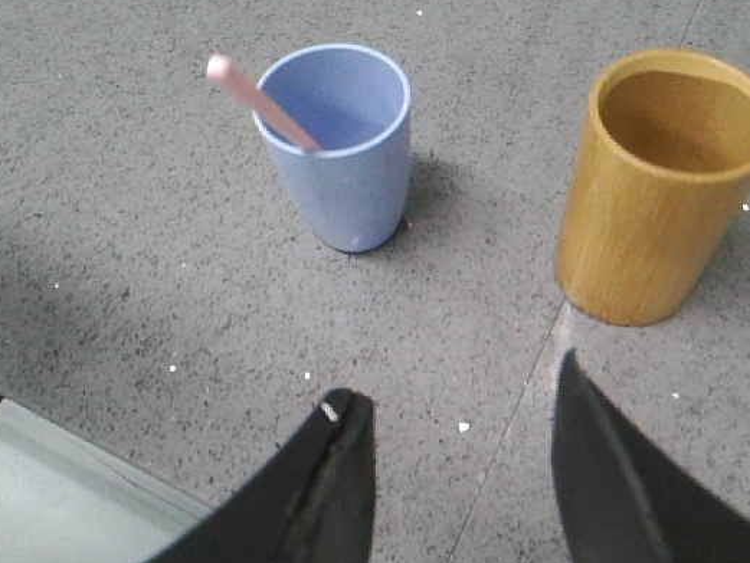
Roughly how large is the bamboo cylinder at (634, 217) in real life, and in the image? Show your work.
True size ≈ 14.7 cm
Opposite edges: (587, 312), (714, 58)
Apparent size = √((714 - 587)² + (312 - 58)²) = 284 px
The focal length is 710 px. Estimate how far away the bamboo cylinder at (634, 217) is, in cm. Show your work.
Distance from the camera = focal length · true size / apparent size = 710 · 14.7 / 284 = 36.8 cm
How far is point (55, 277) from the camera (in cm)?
42.2
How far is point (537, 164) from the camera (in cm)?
46.7
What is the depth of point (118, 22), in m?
0.550
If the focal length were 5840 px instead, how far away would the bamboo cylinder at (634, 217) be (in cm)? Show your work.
Distance from the camera = focal length · true size / apparent size = 5840 · 14.7 / 284 = 302.3 cm
